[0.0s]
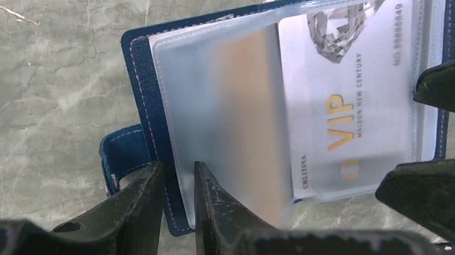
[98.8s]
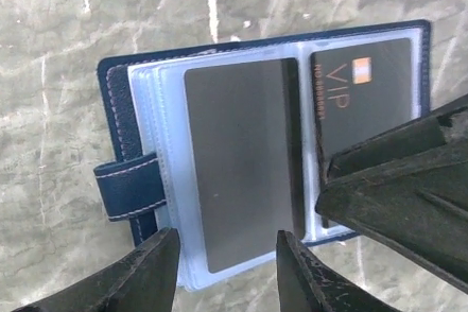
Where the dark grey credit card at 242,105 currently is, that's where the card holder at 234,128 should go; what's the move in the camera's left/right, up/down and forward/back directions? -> Right: 0.3 centimeters; up: 0.9 centimeters; back: 0.1 centimeters.
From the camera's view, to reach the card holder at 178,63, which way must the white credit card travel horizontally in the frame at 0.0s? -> Left.
